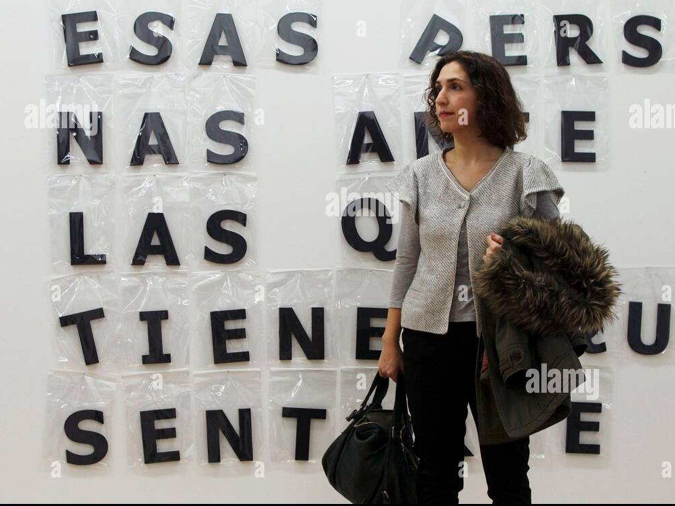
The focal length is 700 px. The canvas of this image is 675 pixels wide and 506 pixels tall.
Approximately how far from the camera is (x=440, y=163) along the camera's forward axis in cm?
190

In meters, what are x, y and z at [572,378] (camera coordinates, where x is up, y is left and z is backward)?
(-0.32, -0.59, -1.74)

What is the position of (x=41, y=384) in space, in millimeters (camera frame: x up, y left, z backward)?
(-457, 1032, -2481)

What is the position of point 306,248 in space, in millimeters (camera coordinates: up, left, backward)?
(16, 106, -2445)

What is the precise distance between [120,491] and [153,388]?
0.37 metres

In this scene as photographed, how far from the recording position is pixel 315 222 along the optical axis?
244 centimetres

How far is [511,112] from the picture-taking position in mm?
1856

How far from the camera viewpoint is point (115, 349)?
247cm

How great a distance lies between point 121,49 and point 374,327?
51.7 inches

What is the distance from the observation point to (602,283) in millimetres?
1718

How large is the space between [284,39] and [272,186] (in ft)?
1.68

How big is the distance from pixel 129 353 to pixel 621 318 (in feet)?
5.67

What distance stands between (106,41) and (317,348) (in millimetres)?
1299

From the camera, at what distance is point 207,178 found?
2.45 meters

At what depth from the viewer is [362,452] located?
195cm

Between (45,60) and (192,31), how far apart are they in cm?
52

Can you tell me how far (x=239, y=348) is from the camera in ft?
8.08

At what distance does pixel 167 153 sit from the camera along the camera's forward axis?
8.00 feet
